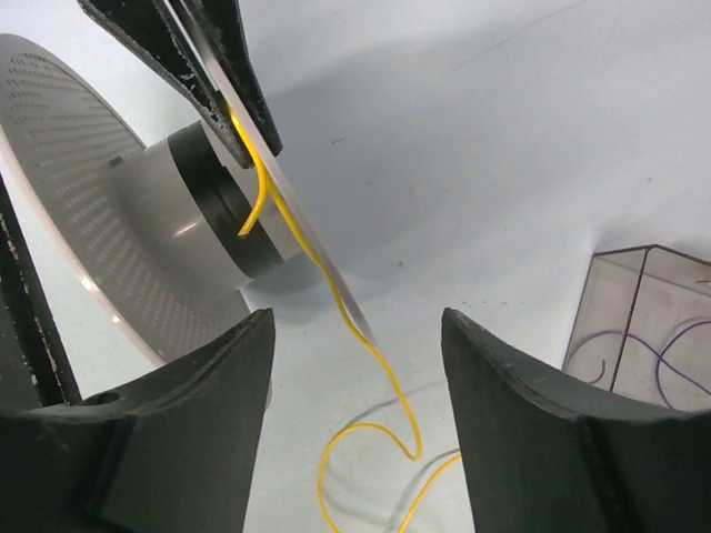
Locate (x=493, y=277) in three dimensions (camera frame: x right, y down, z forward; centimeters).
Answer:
(10.2, 0.6, 33.4)

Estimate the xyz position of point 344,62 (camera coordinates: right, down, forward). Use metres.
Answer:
(-0.012, -0.158, 0.331)

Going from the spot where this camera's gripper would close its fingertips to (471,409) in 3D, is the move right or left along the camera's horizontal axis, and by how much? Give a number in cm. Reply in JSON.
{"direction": "right", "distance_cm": 3.0}

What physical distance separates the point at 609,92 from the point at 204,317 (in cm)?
35.4

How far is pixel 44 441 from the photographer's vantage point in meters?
0.045

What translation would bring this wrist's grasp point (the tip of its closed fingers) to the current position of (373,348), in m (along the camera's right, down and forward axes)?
(0.011, 0.039, 0.160)

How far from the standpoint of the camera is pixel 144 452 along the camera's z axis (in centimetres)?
6.2

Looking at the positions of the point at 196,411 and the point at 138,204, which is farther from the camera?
the point at 138,204

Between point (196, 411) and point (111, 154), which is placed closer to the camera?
point (196, 411)

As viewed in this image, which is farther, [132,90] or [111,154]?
[132,90]

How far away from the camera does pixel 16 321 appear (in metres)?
0.303

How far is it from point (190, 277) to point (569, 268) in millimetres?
282

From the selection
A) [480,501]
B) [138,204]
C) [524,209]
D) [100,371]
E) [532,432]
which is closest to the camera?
[532,432]

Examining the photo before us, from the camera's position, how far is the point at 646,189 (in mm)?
349

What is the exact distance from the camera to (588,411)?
0.065m

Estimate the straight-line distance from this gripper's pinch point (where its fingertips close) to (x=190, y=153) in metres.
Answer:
0.102

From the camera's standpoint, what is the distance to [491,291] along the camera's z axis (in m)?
0.333

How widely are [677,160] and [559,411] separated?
38.4 cm

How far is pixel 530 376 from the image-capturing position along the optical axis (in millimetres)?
87

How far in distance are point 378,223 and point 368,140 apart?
0.211ft

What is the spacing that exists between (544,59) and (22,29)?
395 millimetres

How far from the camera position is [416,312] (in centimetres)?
32.7

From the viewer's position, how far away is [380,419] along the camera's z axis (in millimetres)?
321

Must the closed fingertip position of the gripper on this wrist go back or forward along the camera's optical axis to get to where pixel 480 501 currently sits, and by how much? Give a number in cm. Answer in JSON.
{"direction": "back", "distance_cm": 4.5}

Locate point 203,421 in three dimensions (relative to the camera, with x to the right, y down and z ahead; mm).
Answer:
(-31, 30, 85)

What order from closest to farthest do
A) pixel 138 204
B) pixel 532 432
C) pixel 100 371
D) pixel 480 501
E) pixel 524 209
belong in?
pixel 532 432 < pixel 480 501 < pixel 138 204 < pixel 100 371 < pixel 524 209

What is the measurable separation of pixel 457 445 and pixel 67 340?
29.3 centimetres
